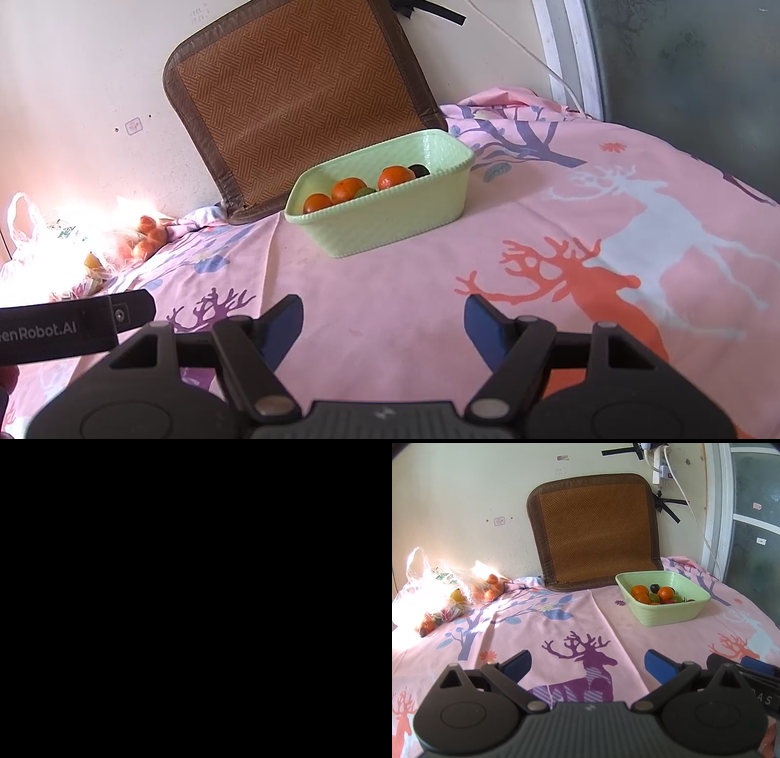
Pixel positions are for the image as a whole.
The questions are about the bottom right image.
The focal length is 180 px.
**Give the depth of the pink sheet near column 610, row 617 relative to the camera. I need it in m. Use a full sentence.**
In camera coordinates, the pink sheet near column 610, row 617 has a depth of 0.354 metres.

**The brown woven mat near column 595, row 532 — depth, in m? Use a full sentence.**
From the lens, the brown woven mat near column 595, row 532 is about 0.502 metres away.

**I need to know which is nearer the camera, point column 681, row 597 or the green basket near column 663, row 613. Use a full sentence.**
When point column 681, row 597 and the green basket near column 663, row 613 are compared by distance to the camera, the closer is the green basket near column 663, row 613.

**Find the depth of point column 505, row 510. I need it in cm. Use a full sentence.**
From where the picture was taken, point column 505, row 510 is about 42.2 centimetres away.

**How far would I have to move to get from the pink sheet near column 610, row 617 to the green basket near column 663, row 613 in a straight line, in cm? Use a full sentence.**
Taking depth into account, the pink sheet near column 610, row 617 and the green basket near column 663, row 613 are 10.6 centimetres apart.

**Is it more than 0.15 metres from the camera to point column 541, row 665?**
Yes.

